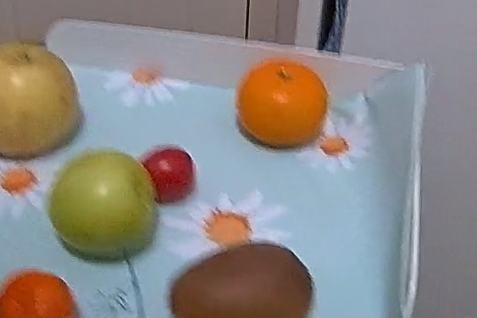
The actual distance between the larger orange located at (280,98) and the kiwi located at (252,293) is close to 6.0 inches.
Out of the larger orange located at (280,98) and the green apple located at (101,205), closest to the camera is the green apple.
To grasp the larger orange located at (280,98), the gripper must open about 2.3 inches.
